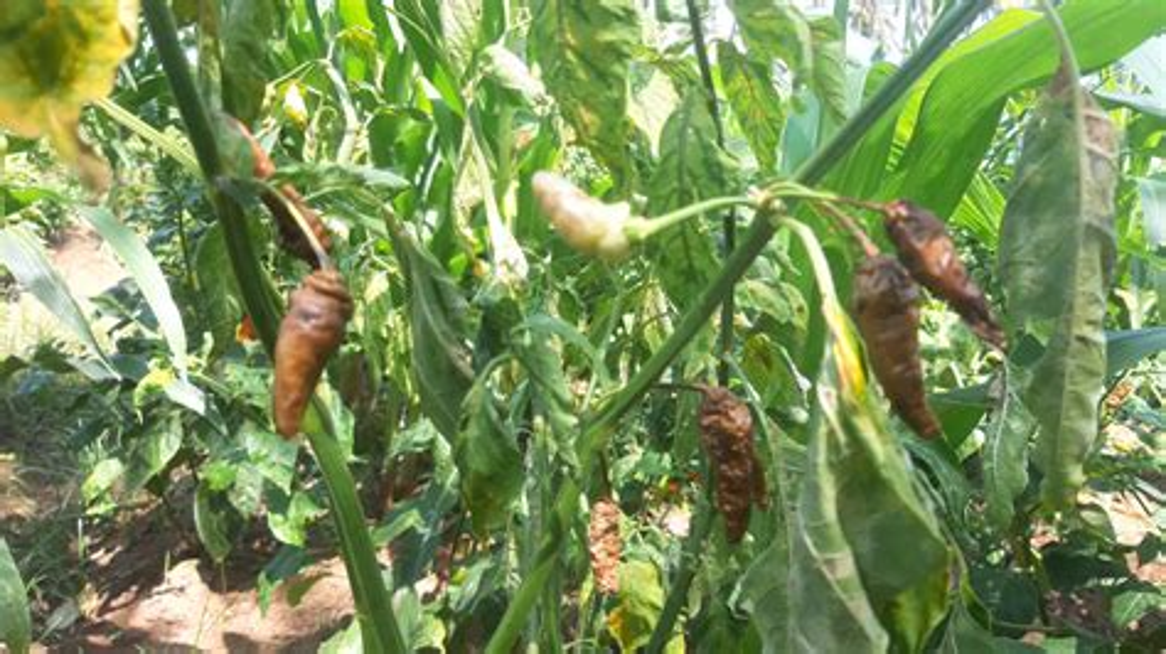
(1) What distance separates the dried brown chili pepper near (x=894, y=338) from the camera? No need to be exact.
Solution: 0.43 m.
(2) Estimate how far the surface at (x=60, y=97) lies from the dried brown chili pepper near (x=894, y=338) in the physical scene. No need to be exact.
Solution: 0.20 m.
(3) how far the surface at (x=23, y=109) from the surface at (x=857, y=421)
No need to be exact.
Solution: 0.20 m.
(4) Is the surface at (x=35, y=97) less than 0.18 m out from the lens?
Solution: No.
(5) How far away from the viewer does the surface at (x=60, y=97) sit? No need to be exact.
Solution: 0.40 m.
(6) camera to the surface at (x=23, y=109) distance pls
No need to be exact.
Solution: 0.40 m.
